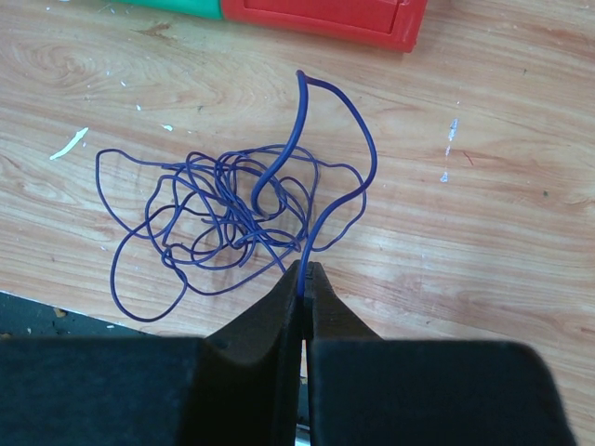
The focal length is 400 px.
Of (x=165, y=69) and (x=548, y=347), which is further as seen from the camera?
(x=165, y=69)

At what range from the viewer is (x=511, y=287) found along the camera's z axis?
0.243 meters

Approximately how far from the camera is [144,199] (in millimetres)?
278

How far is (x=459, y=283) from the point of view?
24.7 cm

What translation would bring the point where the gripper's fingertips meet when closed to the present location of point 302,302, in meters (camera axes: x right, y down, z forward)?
(-0.003, 0.002, -0.046)

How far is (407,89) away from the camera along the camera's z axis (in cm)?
25.9

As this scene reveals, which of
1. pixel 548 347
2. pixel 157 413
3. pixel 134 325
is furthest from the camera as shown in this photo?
pixel 134 325

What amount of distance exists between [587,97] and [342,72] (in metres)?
0.160

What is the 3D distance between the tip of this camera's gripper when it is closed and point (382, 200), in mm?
124

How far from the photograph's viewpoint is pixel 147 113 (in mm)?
281

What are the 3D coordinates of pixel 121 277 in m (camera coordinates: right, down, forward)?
(-0.118, 0.037, 0.276)

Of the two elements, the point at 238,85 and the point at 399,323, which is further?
the point at 238,85

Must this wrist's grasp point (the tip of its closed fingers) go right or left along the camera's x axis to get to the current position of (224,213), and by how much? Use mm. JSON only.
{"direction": "left", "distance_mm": 52}

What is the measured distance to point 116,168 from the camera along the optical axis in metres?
0.282

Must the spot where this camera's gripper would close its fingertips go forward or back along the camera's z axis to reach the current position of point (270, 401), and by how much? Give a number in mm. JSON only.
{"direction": "back", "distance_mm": 96}

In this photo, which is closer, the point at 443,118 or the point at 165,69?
the point at 443,118

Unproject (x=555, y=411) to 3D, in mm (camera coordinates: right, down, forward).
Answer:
(20, 15, 29)

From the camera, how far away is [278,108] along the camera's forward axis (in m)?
0.270

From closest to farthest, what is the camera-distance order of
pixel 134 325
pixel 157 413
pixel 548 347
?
1. pixel 157 413
2. pixel 548 347
3. pixel 134 325

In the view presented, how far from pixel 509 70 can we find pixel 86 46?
29.2 cm

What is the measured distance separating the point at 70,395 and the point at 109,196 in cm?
27.4

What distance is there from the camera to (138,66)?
284mm

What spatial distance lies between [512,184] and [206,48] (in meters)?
0.225

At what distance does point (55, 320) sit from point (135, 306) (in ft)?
0.246

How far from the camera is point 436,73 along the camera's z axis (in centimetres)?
25.8

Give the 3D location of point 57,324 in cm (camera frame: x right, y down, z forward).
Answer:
(-17.4, 7.4, 30.2)

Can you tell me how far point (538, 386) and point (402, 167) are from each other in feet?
0.778
